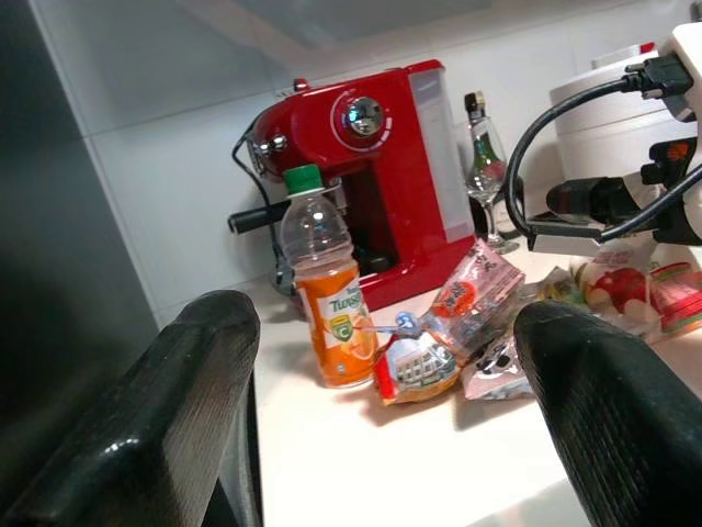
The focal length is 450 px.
[INFO] the surface at 109,166 depth value: 672 mm.
[INFO] straight-line distance the surface at 633,74 to the surface at 109,166: 687 mm.
[INFO] the surface at 123,195 observed depth: 682 mm.
[INFO] camera depth of the surface at 633,74: 217 mm.
[INFO] the surface at 317,118 camera depth: 507 mm.
[INFO] depth to the surface at 467,103: 721 mm.
